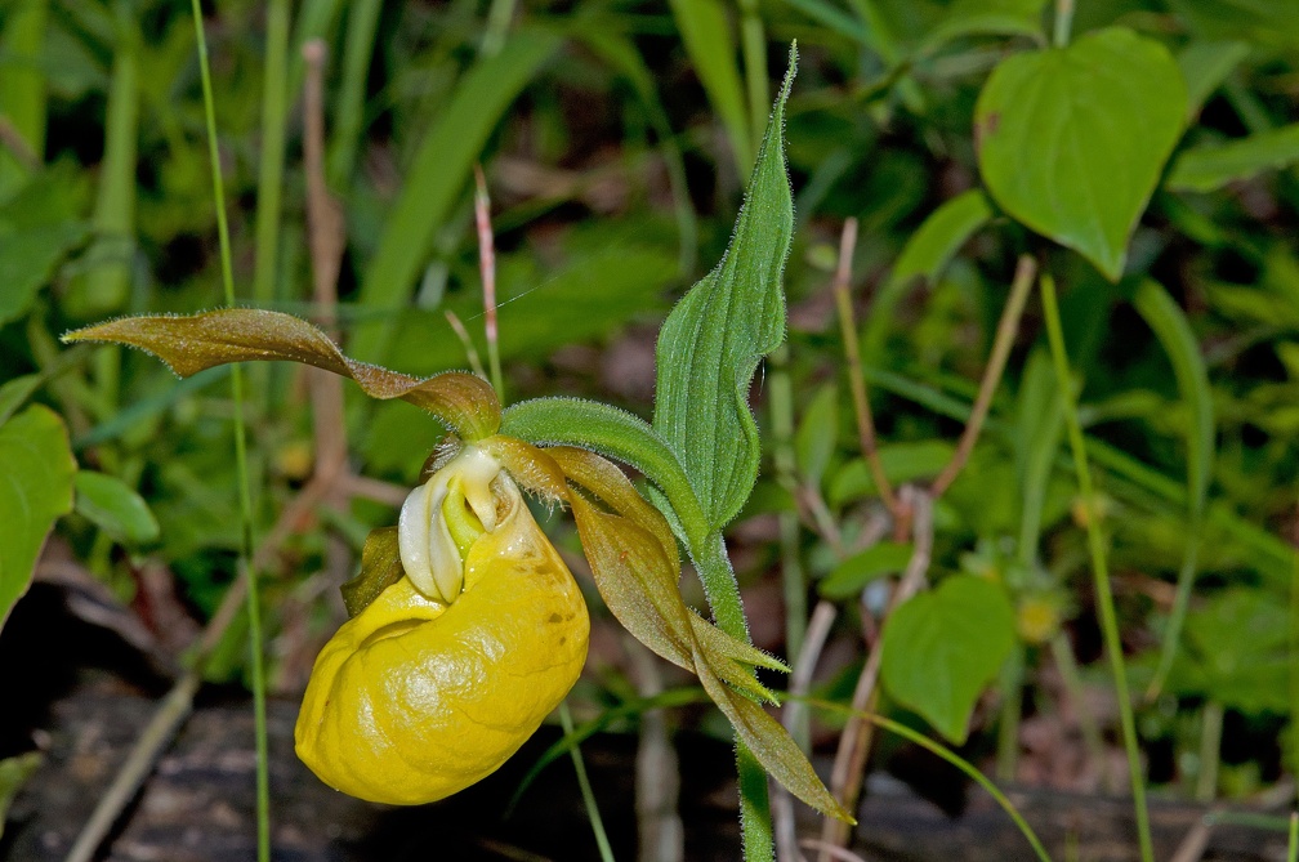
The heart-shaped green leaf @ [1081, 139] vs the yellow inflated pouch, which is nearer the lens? the yellow inflated pouch
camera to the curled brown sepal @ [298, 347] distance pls 19.4 centimeters
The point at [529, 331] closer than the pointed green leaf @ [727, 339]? no
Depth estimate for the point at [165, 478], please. 33.6 centimeters
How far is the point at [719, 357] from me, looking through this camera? 19.7 centimeters
